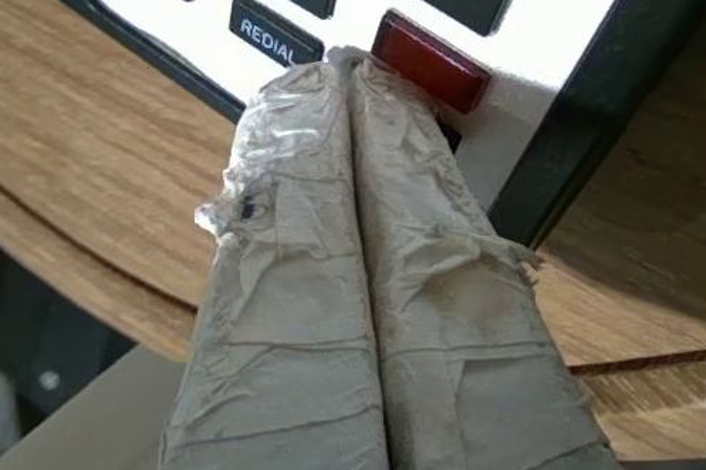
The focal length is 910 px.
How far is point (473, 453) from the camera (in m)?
0.07
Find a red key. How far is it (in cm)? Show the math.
Position in the image: (429, 63)
Edge pixels: (378, 31), (480, 99)
Apparent span = sqrt((480 - 378)^2 + (99 - 31)^2) = 123 px
Physical span ≈ 1.5 cm
Depth = focal length * physical span / apparent span = 910 * 1.5 / 123 = 11.1 cm
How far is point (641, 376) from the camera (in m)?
0.16
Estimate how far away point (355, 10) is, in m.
0.11
